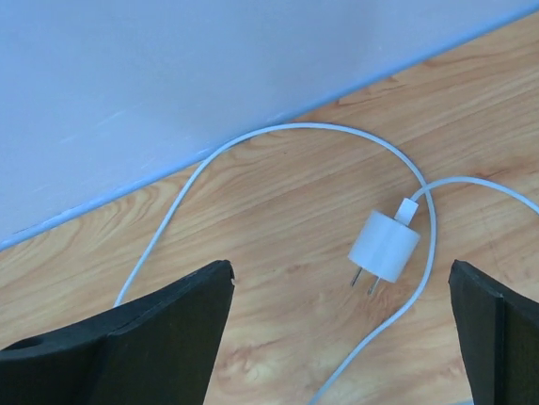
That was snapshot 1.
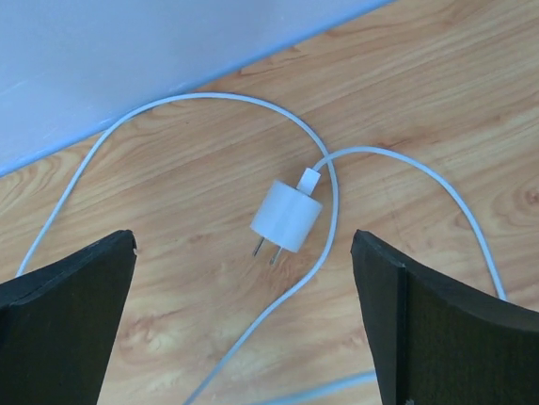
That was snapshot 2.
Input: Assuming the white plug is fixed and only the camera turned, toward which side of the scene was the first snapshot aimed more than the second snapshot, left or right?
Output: left
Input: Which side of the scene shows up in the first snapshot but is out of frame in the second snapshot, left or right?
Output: left
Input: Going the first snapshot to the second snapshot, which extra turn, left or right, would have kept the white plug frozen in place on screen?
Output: left
